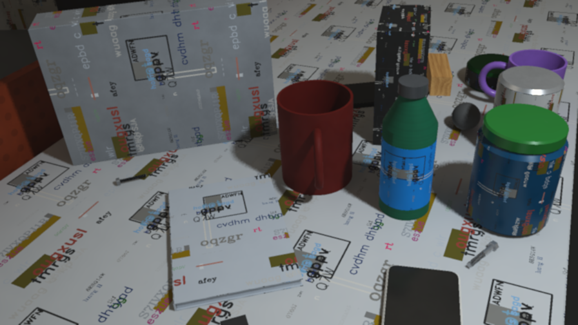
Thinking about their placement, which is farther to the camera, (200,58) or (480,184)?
(200,58)

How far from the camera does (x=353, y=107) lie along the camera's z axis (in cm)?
83.9

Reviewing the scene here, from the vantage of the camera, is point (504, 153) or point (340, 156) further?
point (340, 156)

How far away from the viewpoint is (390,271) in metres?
0.545

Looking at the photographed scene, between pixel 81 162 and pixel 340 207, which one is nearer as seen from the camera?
pixel 340 207

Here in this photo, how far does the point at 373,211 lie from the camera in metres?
0.636

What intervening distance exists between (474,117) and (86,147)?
52.8 cm

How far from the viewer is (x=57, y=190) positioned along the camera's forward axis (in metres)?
0.706

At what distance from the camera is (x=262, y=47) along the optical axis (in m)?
0.713

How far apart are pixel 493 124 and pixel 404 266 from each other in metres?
0.169

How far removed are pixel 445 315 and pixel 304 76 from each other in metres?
0.545

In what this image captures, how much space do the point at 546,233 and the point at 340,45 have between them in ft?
1.893

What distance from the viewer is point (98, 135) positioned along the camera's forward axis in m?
0.734

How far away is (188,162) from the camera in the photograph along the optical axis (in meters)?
0.744

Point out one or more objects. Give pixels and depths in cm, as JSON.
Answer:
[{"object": "mug", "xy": [317, 133], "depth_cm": 60.0}, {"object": "bottle", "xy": [408, 151], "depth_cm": 56.8}, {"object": "book", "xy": [229, 242], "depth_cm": 59.1}, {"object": "jar", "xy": [517, 168], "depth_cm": 53.7}]

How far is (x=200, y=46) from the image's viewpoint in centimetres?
69.5

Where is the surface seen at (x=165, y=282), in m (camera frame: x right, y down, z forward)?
(-0.127, 0.123, 0.561)

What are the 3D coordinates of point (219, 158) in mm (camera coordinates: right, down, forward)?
(-95, -5, 746)
